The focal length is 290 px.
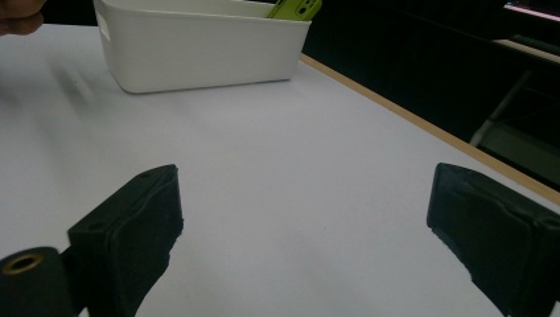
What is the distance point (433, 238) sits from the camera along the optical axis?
0.256 m

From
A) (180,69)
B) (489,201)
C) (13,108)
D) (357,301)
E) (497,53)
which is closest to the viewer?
(489,201)

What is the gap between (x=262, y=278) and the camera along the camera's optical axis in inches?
7.47

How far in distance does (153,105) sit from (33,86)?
0.121 meters

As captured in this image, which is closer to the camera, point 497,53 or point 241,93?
point 241,93

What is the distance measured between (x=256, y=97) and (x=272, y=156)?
0.440ft

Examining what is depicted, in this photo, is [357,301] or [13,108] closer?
[357,301]

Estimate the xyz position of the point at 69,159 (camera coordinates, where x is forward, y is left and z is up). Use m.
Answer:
(0.235, 0.173, -0.001)

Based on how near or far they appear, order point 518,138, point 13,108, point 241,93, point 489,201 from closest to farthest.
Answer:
point 489,201 → point 13,108 → point 241,93 → point 518,138

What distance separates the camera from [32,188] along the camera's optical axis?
0.204 m

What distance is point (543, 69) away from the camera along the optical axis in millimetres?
876

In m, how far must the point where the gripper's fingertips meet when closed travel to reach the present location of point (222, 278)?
0.110

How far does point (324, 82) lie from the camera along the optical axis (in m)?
0.511

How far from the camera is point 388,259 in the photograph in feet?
0.741

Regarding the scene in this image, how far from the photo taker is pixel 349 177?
30.0 centimetres

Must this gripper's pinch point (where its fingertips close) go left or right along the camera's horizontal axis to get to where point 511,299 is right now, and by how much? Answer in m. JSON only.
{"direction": "right", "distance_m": 0.045}

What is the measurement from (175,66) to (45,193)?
19.5cm

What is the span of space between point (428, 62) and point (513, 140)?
57.4 centimetres

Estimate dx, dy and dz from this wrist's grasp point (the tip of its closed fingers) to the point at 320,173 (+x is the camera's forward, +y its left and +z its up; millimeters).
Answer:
(182, -33, -9)

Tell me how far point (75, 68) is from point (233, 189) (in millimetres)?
275

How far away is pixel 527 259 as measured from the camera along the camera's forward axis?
0.205 ft

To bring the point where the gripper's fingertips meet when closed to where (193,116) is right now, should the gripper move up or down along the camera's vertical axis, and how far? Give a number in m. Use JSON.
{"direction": "up", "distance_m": 0.054}

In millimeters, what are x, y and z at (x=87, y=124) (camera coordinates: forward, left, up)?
(274, 184, 32)

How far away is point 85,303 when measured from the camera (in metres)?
0.060

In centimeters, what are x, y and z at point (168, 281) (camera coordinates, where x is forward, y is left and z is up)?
(17.4, 6.8, -7.5)

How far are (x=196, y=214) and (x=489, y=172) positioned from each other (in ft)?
1.240

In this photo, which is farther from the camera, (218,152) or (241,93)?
(241,93)
